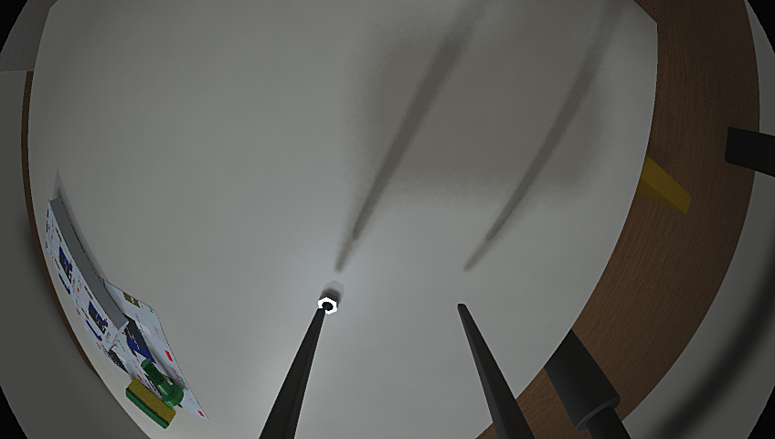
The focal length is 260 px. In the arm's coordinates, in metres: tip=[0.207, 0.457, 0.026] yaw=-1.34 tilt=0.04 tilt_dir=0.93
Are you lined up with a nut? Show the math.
Nut: at (329, 298)
Spot straight below the gripper: (391, 288)
Error right in the picture: about -0.043 m
Error up in the picture: about -0.004 m
Picture right, in the arm's axes = (cos(yaw), sin(yaw)) = (cos(-1.34), sin(-1.34)) = (0.229, -0.973)
Picture up, in the arm's axes = (-sin(yaw), cos(yaw)) = (0.973, 0.229)
Move = error right * picture right + error up * picture up = -0.043 * (0.229, -0.973) + (-0.004) * (0.973, 0.229) = (-0.014, 0.041) m
Goal = tip + move = (0.207, 0.457) + (-0.014, 0.041) = (0.193, 0.498) m
Length of the move = sqrt((-0.014)^2 + 0.041^2) = 0.043 m
Lined up (within 0.02 m)? 0.043 >= 0.02, so no
